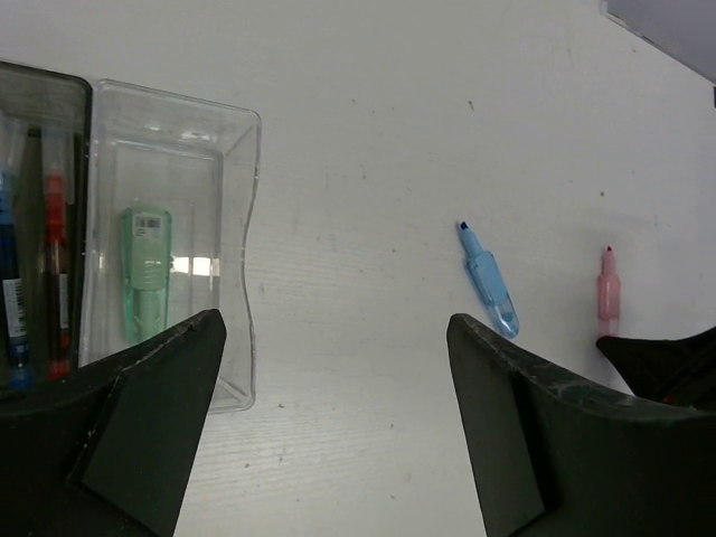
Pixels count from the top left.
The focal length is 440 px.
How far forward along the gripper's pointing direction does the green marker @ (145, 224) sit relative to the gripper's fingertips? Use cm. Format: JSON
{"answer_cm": 10.1}
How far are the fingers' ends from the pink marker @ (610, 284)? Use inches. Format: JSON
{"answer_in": 17.1}
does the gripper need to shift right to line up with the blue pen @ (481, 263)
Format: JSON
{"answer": true}
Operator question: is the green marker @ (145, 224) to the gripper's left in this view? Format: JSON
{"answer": true}
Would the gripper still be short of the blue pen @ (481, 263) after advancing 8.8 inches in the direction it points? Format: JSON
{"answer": false}
